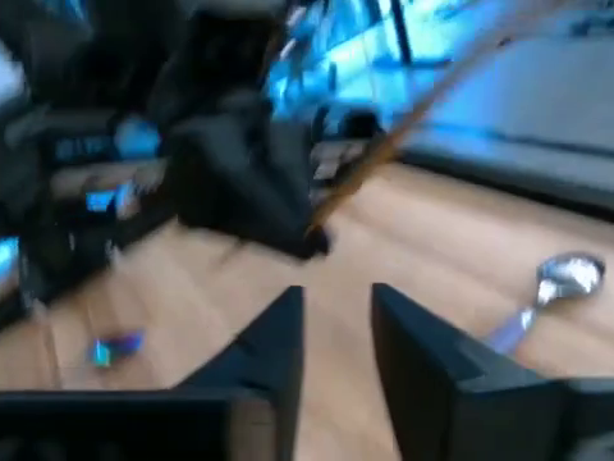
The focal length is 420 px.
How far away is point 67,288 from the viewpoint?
50.9 centimetres

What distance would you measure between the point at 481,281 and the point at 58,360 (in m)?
0.404

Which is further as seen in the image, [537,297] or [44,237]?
[44,237]

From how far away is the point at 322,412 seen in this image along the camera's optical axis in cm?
27.2

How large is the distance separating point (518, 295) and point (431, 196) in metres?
0.147

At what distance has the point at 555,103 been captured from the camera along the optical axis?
2202mm

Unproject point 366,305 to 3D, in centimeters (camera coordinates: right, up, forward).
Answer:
(4.7, -5.9, 33.2)

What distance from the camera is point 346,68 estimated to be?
3.757 meters

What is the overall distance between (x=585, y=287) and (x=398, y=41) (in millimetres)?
3588

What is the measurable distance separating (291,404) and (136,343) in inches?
14.06

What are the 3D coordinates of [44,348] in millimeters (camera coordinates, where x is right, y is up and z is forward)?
(-281, -126, 434)

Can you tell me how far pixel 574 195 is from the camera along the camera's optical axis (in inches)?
12.98

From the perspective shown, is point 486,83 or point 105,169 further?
point 486,83

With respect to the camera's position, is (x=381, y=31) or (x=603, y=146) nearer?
(x=603, y=146)

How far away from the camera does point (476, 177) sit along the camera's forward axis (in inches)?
15.64

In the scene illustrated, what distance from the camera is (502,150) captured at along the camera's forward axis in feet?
6.776

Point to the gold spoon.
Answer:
(375, 159)

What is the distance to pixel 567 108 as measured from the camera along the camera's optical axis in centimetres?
213.2
